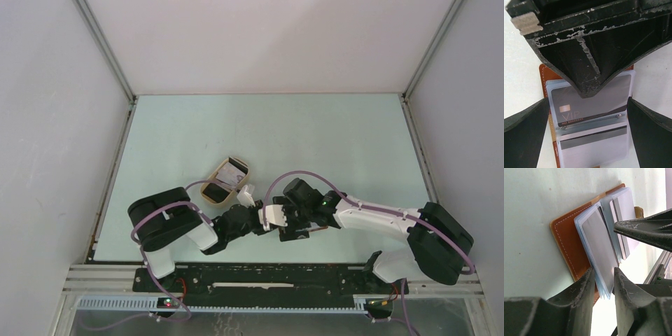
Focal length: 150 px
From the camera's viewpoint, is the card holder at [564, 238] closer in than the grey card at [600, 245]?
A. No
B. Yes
B

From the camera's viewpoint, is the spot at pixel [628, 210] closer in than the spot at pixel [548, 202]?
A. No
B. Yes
A

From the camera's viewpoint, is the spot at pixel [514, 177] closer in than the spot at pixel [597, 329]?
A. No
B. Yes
B

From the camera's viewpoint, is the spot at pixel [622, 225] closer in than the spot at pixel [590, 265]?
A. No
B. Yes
B

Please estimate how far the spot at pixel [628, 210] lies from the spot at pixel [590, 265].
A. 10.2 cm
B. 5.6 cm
A

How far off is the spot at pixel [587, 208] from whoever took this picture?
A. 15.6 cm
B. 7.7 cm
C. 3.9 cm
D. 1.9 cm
A

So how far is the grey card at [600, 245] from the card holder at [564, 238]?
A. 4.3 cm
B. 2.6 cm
A

